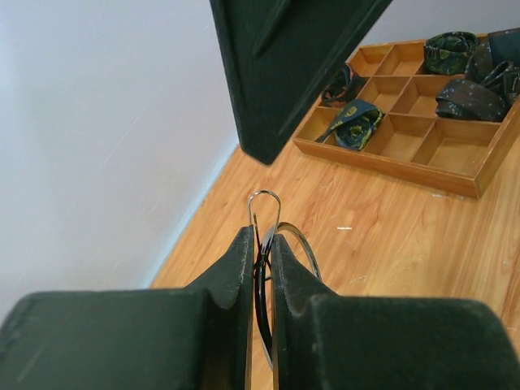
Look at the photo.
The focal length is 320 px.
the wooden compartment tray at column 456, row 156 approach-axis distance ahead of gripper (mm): 270
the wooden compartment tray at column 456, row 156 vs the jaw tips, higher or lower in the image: higher
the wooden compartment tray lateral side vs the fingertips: right
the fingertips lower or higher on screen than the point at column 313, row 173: lower
